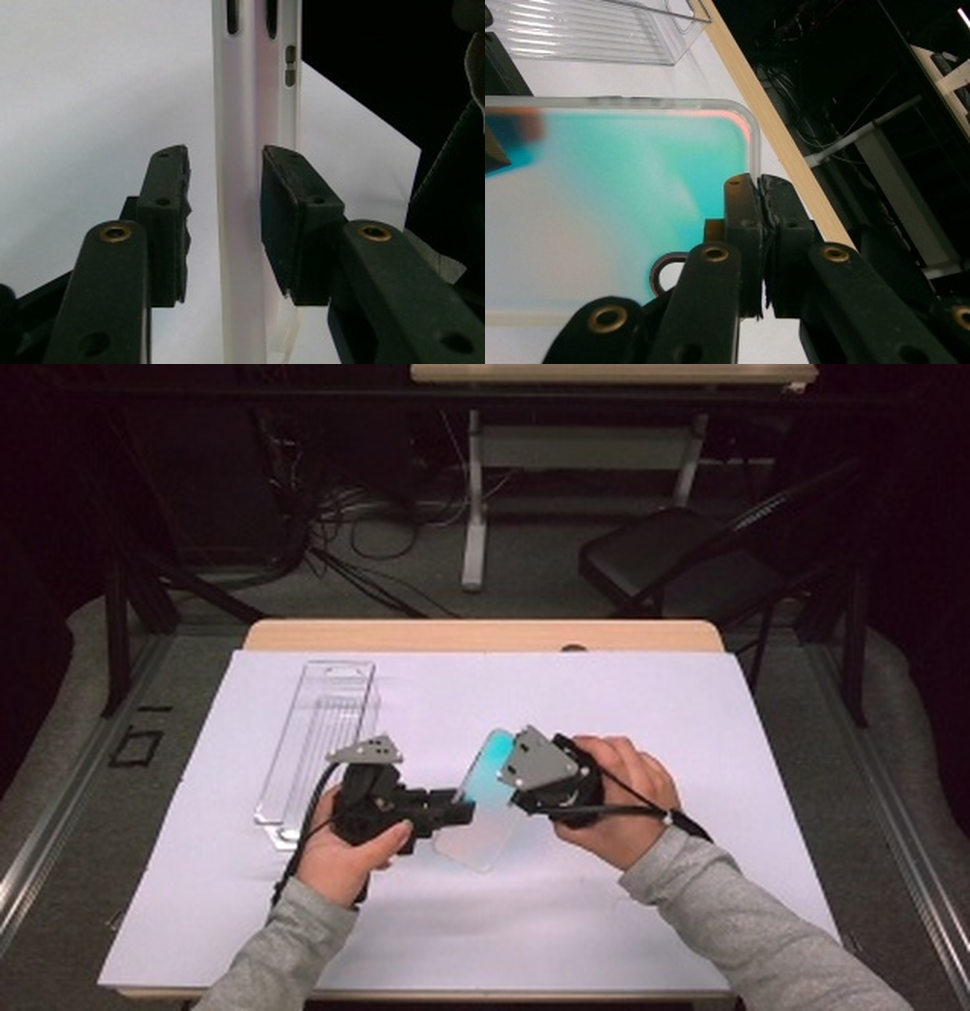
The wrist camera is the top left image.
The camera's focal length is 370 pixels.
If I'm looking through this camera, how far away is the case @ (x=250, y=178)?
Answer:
9.7 centimetres.
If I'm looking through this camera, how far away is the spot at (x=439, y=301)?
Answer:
5.9 centimetres.
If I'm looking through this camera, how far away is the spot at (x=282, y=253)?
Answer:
8.8 centimetres.
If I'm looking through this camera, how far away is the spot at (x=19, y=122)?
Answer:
22.2 centimetres.
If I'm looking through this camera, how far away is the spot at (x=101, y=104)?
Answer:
26.7 centimetres.
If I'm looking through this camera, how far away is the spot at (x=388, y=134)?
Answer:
48.2 centimetres.
